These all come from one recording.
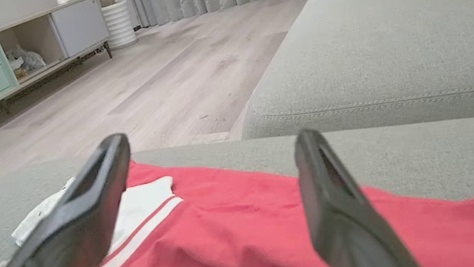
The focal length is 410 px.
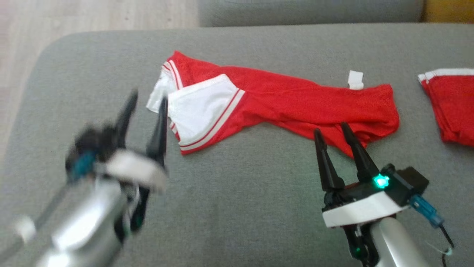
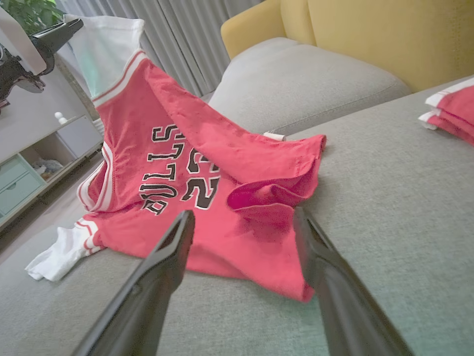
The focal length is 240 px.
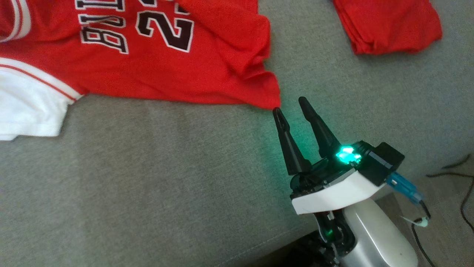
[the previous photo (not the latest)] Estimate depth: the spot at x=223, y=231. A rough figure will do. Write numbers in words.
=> Twenty-one centimetres.
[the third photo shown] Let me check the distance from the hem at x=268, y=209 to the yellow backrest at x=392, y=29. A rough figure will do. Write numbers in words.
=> Sixty centimetres.
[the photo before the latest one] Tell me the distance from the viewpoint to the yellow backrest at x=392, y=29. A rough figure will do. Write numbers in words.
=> Fifty-five centimetres.
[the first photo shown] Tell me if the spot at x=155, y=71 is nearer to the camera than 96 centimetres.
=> No.
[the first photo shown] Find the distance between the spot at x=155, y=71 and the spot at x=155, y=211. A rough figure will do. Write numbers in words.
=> Two hundred fourteen centimetres.
